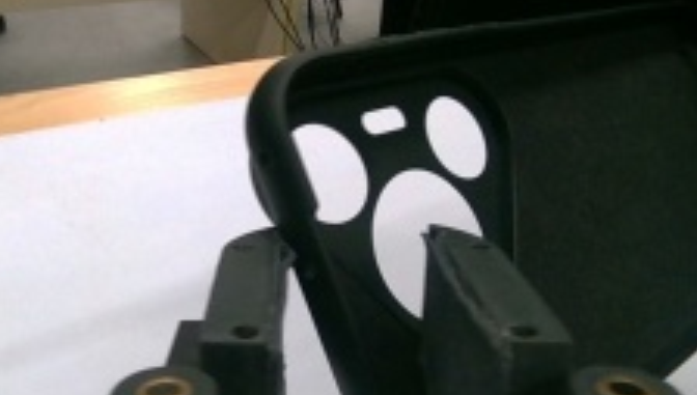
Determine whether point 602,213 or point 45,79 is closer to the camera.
point 602,213
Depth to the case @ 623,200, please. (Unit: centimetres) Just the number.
15.9
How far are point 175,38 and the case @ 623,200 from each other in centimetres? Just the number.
208.3
